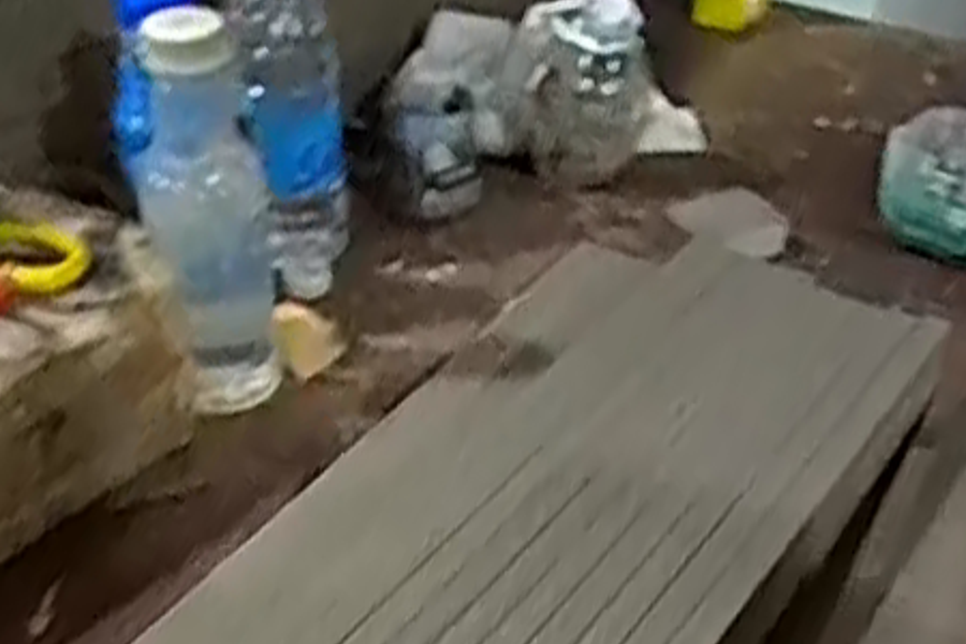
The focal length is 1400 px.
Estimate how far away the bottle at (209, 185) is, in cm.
73.7
